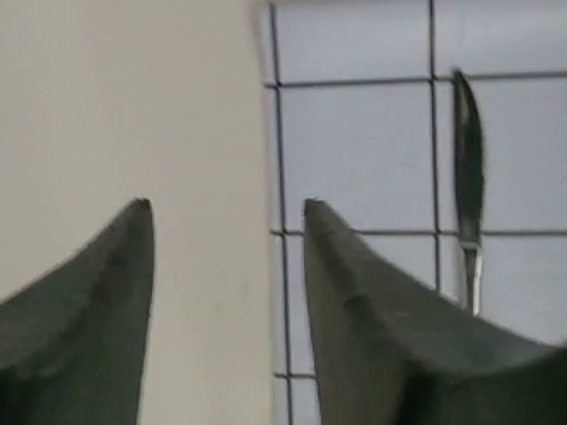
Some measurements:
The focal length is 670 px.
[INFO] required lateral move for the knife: right
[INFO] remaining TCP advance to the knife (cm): 12.7
